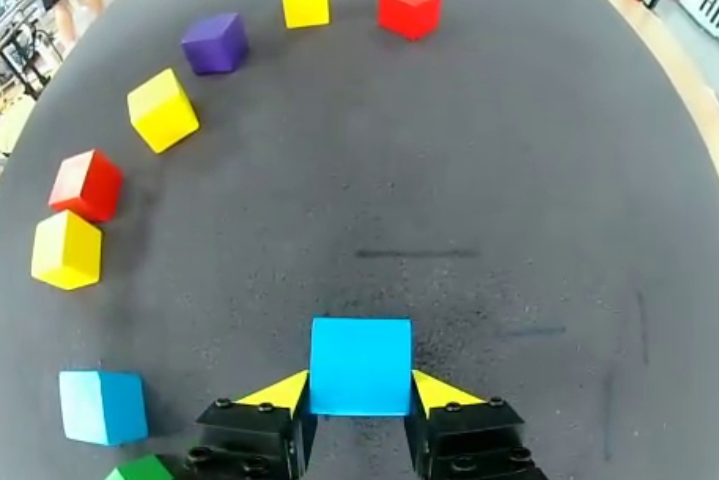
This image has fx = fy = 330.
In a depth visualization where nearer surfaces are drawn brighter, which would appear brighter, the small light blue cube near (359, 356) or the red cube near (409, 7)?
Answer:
the small light blue cube
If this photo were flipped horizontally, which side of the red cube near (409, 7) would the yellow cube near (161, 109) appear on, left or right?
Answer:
right
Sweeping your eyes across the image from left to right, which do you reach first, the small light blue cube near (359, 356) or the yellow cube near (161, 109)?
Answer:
the yellow cube
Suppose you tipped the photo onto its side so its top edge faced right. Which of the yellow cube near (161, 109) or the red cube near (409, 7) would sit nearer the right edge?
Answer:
the red cube
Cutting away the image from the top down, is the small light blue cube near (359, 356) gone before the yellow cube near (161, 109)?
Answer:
no
